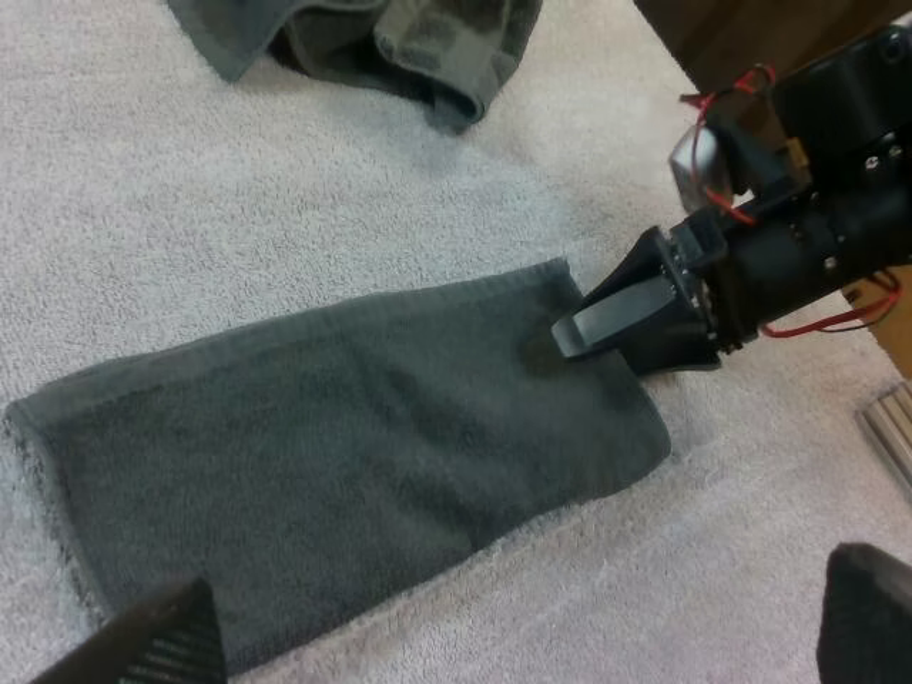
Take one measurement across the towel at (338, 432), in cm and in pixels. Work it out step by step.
Physical size ≈ 13.3 cm
Edges: (285, 318), (411, 586)
Size in the image = √((411 - 285)² + (586 - 318)²) = 296 px
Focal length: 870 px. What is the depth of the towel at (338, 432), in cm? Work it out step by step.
Depth = focal length · physical size / size in the image = 870 · 13.3 / 296 = 39.1 cm
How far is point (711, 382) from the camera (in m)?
0.531
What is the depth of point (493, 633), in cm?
37.9
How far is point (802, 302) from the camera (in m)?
0.419
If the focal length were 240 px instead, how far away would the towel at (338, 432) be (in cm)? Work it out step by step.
Depth = focal length · physical size / size in the image = 240 · 13.3 / 296 = 10.8 cm
